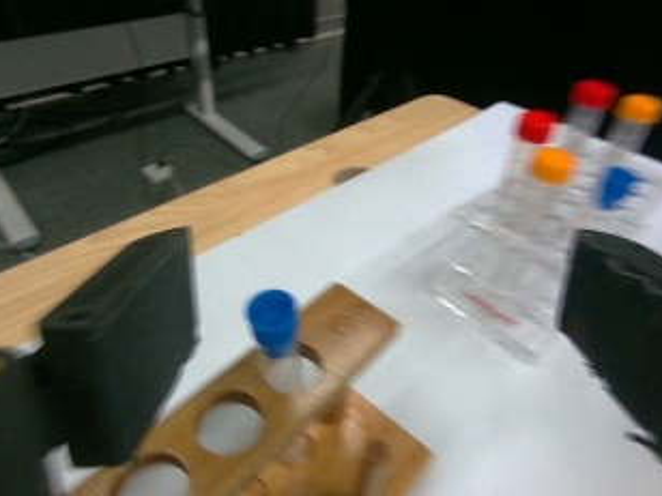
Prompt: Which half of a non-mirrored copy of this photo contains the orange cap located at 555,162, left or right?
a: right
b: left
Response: a

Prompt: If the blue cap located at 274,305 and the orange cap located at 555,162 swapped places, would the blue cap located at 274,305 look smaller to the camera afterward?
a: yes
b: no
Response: a

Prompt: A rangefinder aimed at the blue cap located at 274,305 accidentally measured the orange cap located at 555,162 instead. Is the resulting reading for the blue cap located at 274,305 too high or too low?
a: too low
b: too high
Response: b

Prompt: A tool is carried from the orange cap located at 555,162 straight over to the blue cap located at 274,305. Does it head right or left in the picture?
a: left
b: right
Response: a

